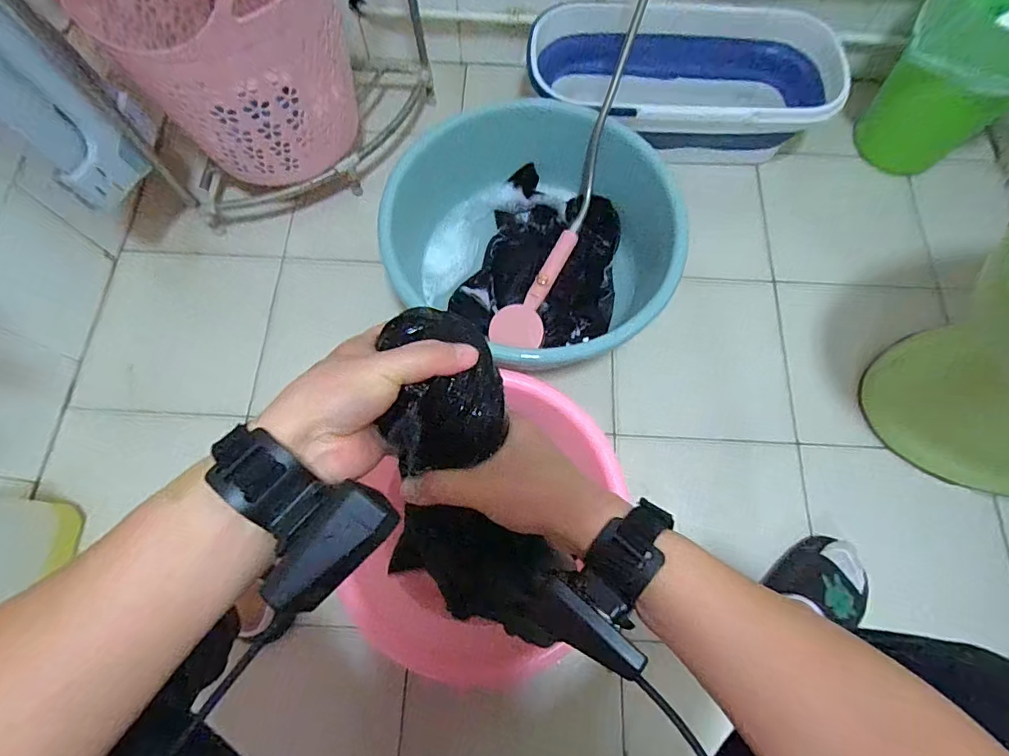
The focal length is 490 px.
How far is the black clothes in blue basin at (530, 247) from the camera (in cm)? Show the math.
Edges: (534, 163), (461, 316)
True size ~ 29.1 cm
Apparent size = sqrt((534 - 461)**2 + (316 - 163)**2) = 170 px
Distance = focal length * true size / apparent size = 490 * 29.1 / 170 = 83.9 cm
